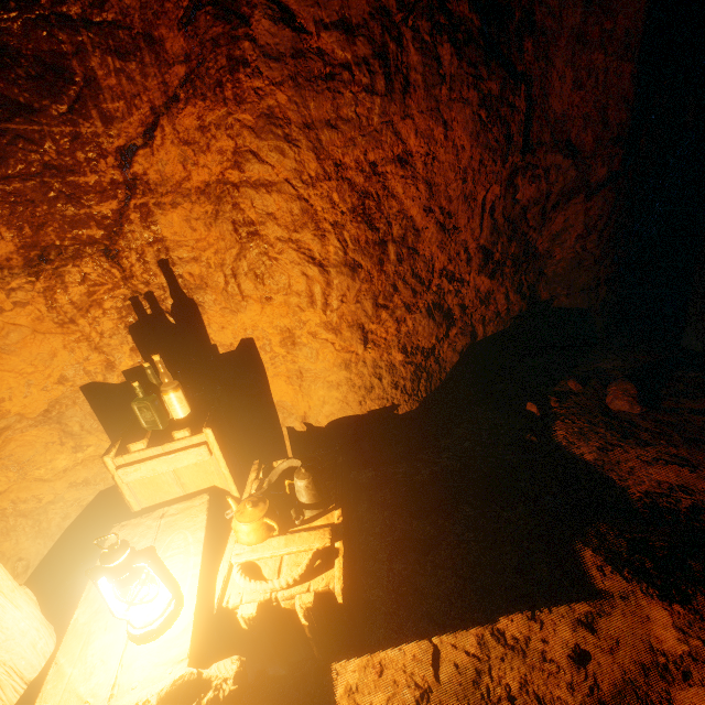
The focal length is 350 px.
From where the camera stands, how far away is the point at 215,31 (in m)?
2.12

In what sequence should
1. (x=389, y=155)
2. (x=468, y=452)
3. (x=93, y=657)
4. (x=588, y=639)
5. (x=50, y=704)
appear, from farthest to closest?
(x=468, y=452)
(x=389, y=155)
(x=588, y=639)
(x=93, y=657)
(x=50, y=704)

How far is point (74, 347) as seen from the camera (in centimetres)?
261

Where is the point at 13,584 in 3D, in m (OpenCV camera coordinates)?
(-1.46, 1.00, 1.52)

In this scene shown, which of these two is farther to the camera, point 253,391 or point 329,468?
point 253,391

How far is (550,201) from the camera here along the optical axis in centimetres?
333

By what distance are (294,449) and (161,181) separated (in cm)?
238

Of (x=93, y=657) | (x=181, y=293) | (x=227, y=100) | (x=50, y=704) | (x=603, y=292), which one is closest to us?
(x=50, y=704)

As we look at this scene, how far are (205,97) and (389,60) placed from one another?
1.20 m

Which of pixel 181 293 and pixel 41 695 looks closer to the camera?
pixel 41 695

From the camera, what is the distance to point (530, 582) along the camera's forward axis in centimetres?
185

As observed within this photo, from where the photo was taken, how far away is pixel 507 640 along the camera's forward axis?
1.65 metres

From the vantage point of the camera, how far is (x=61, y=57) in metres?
2.14

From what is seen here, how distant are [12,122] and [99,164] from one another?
48 centimetres

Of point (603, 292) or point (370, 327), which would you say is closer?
point (370, 327)

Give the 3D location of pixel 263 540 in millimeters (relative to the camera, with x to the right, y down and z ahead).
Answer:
(-477, 1011, 1897)

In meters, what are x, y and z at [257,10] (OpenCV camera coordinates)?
(-0.57, -2.04, 2.10)

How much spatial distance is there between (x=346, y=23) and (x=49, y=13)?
1741mm

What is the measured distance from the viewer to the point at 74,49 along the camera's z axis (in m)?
2.14

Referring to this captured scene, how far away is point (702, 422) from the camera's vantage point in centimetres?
288

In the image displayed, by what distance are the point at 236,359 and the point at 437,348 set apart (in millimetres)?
1829

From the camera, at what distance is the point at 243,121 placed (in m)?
2.24

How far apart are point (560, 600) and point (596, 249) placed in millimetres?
3350
